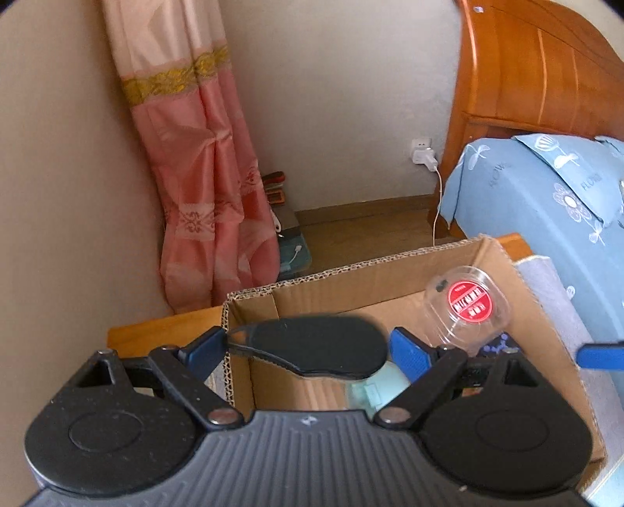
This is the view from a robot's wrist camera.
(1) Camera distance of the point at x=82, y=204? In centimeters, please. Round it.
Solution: 33 centimeters
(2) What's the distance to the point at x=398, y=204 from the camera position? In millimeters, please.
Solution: 1183 millimeters
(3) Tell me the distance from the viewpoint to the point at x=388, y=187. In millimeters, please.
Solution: 1122 millimeters
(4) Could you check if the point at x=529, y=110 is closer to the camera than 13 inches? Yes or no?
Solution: No
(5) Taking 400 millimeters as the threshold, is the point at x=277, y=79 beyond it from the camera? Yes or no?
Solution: Yes
